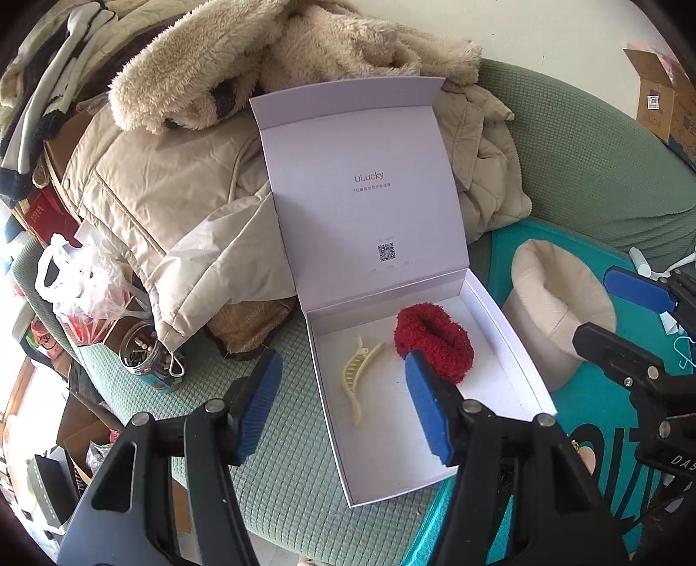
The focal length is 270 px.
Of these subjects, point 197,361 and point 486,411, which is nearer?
point 486,411

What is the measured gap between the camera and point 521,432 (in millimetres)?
62

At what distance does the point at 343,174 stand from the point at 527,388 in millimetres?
328

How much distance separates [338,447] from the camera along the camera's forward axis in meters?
0.244

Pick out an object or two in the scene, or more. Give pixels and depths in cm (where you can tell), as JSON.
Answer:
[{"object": "box lid", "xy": [370, 196], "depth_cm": 30.4}, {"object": "glass jar", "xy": [145, 353]}, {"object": "white box", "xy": [513, 343], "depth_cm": 26.3}, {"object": "plastic bag", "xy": [82, 287]}, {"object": "red fluffy scrunchie", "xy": [432, 342], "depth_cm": 27.6}, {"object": "green quilted sofa", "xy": [286, 492], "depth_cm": 22.6}]

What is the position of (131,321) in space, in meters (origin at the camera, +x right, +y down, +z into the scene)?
(-0.283, 0.050, 0.277)

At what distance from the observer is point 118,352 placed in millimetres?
271

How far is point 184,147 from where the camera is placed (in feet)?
0.803

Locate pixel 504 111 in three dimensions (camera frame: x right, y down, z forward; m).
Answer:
(0.288, -0.308, 0.346)

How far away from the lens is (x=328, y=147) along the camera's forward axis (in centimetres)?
28.8

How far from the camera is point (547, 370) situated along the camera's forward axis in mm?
253

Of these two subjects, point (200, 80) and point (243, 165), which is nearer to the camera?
point (200, 80)

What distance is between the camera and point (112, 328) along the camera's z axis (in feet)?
0.808

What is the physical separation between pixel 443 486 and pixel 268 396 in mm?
245

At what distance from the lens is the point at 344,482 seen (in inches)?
7.42

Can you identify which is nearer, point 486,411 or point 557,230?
point 486,411

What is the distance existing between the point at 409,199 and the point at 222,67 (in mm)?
263

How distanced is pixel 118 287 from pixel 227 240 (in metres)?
0.189
